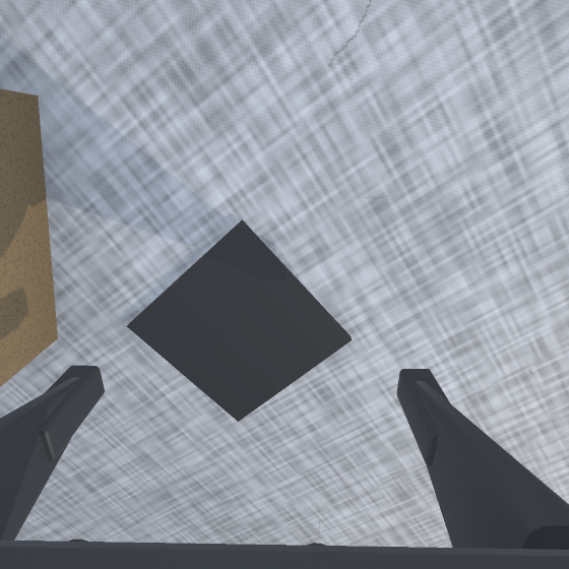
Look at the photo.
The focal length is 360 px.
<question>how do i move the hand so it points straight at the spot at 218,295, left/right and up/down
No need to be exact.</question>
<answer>Left by 17 millimetres; up by 13 millimetres.</answer>
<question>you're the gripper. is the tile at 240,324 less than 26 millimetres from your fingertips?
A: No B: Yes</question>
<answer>A: No</answer>
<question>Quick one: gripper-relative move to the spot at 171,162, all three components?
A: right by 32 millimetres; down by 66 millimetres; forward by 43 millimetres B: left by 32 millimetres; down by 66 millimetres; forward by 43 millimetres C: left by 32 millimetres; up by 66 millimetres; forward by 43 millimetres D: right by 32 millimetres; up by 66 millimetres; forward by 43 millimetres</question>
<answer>C: left by 32 millimetres; up by 66 millimetres; forward by 43 millimetres</answer>
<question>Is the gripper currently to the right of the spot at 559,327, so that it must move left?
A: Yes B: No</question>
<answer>B: No</answer>
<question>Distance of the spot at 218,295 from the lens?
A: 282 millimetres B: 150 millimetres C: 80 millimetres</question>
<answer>B: 150 millimetres</answer>
